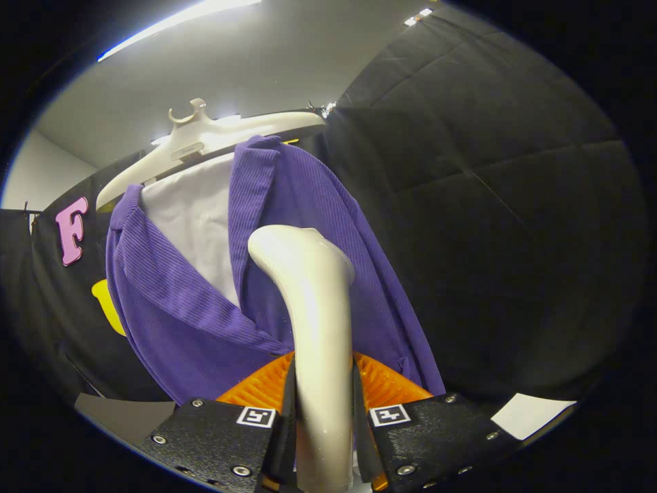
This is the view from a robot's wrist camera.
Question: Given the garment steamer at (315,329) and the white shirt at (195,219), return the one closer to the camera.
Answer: the garment steamer

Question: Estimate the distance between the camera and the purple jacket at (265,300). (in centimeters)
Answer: 21cm

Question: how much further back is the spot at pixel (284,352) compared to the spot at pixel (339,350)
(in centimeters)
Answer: 8cm

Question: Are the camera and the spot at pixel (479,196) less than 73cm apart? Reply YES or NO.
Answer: YES

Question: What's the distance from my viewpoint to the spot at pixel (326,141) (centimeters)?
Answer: 102cm

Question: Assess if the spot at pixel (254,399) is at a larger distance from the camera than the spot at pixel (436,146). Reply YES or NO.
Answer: NO

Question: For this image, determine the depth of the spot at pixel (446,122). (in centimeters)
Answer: 46cm

